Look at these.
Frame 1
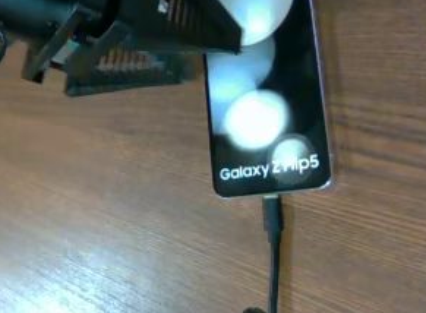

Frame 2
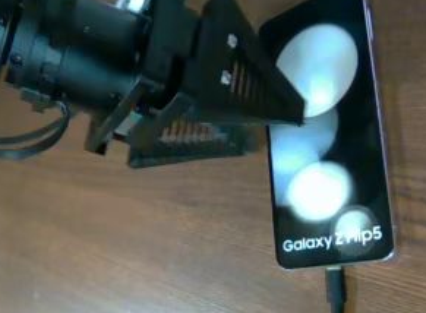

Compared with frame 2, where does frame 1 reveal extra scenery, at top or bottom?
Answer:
Bottom
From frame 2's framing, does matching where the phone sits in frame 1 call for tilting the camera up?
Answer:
No
